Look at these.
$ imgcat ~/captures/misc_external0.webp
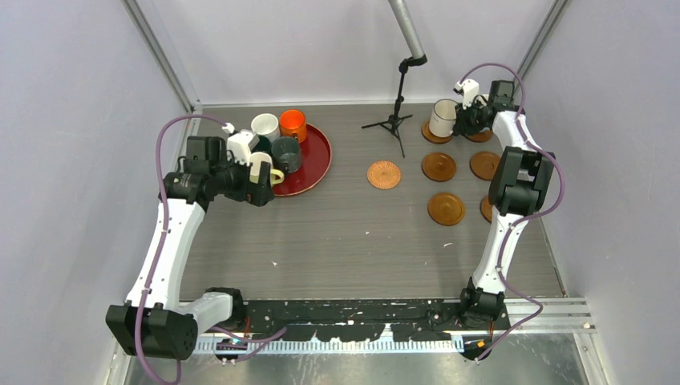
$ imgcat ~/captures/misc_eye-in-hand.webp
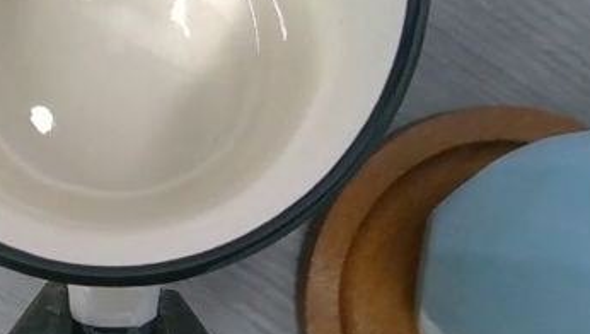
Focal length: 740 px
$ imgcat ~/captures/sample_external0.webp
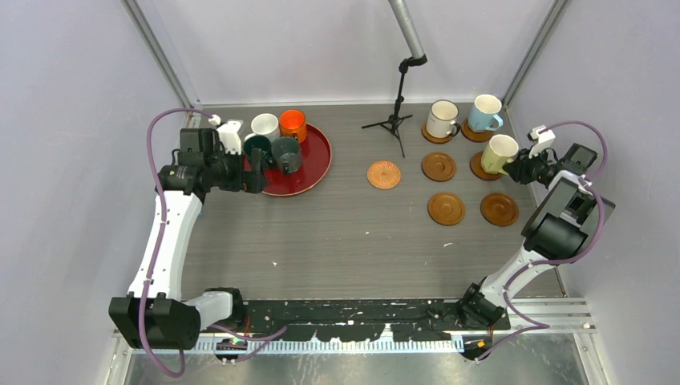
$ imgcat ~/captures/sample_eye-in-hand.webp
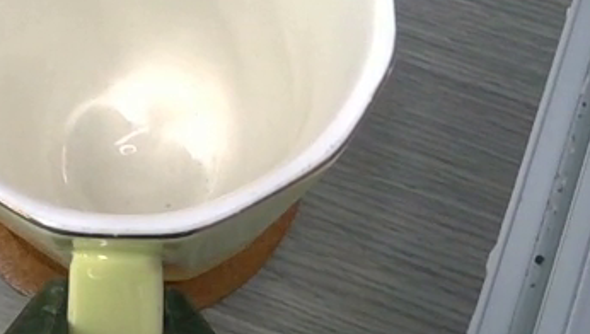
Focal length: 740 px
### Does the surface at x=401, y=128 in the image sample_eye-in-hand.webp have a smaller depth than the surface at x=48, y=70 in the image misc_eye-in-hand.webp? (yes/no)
no

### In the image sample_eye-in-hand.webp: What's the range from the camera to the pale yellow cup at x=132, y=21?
6.4 inches

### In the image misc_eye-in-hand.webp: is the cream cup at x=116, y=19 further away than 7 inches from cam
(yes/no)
no

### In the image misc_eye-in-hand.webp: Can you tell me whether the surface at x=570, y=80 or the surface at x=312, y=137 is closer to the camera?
the surface at x=312, y=137

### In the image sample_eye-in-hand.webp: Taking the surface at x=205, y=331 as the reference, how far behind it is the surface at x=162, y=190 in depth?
2.3 inches

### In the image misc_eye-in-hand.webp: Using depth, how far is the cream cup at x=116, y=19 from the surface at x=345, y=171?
1.9 inches

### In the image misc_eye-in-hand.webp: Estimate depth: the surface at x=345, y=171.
4.1 inches

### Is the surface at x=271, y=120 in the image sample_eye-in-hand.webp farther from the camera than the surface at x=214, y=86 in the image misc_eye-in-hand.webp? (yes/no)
yes

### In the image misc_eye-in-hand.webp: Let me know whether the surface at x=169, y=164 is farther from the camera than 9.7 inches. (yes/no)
no

